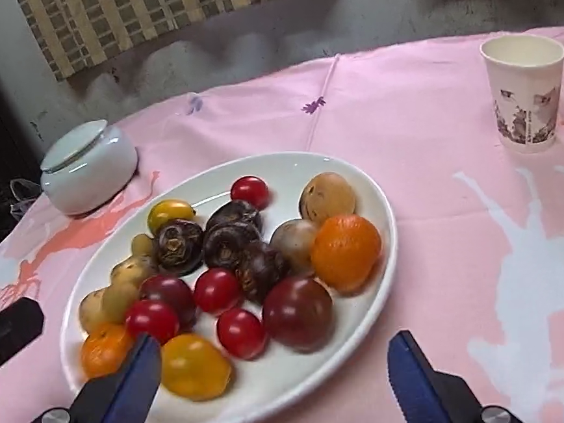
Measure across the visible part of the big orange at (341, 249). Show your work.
Physical size ≈ 3.8 cm
Edges: (316, 235), (373, 267)
Apparent size = √((373 - 316)² + (267 - 235)²) = 65 px
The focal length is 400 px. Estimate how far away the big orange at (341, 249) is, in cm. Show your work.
Depth = focal length · physical size / apparent size = 400 · 3.8 / 65 = 23.4 cm
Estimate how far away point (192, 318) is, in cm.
26.4
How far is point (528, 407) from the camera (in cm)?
15.4
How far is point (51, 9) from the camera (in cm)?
92.9
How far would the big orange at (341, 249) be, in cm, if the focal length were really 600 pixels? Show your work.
Depth = focal length · physical size / apparent size = 600 · 3.8 / 65 = 35.1 cm
